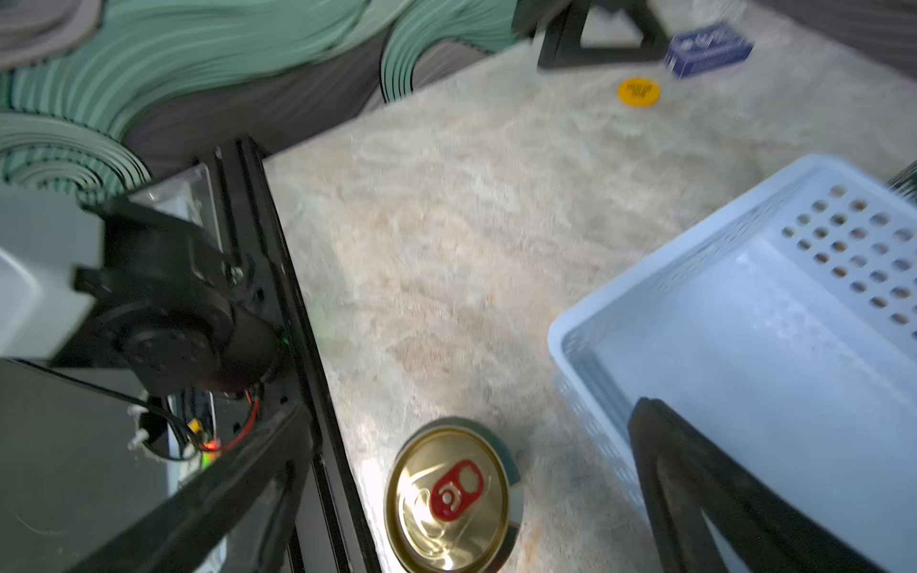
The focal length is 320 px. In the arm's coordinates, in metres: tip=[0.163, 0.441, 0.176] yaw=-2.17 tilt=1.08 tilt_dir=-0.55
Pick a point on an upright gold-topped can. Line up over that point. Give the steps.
Upright gold-topped can: at (449, 502)
Where the gripper would land: (483, 494)
Offset right in the image: about -0.018 m
Offset up in the image: about -0.002 m
Image right, in the arm's axes = (cos(yaw), sin(yaw)) = (cos(-2.17), sin(-2.17)) = (-0.564, -0.826)
Image up, in the arm's axes = (-sin(yaw), cos(yaw)) = (0.826, -0.564)
Move = offset right * image right + offset up * image up = -0.018 * (-0.564, -0.826) + (-0.002) * (0.826, -0.564) = (0.008, 0.016) m
New position = tip + move = (0.163, 0.441) + (0.008, 0.016) = (0.171, 0.457) m
Distance to move = sqrt(0.008^2 + 0.016^2) = 0.018 m
Lined up before the move (within 0.02 m)? 0.018 < 0.02, so yes
